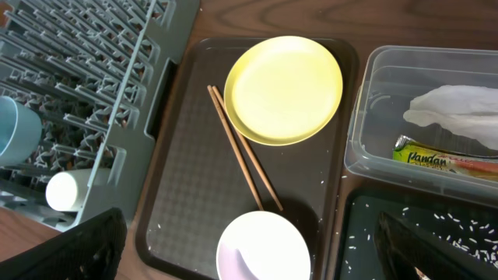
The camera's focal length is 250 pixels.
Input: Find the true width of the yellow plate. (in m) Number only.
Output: 0.184
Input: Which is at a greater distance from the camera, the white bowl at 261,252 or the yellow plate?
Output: yellow plate
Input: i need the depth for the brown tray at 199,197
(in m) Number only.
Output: 0.408
